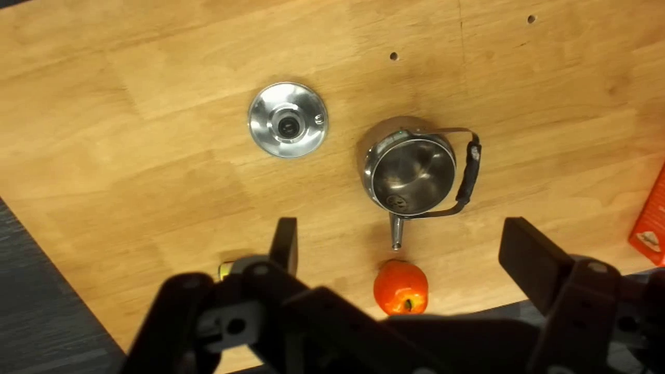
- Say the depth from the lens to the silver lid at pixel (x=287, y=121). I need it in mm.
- Close to 437 mm.
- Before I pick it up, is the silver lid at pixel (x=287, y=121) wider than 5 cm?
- Yes.
